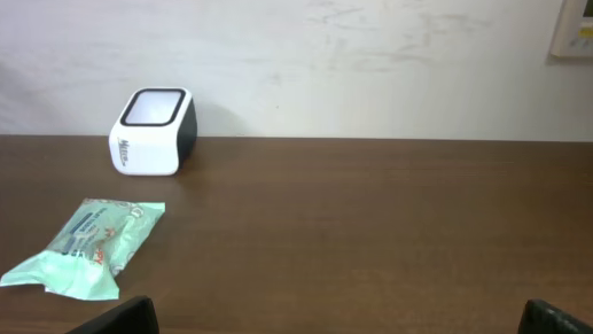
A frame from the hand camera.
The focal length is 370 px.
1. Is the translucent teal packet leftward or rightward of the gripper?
left
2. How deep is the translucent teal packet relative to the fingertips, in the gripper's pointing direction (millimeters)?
183
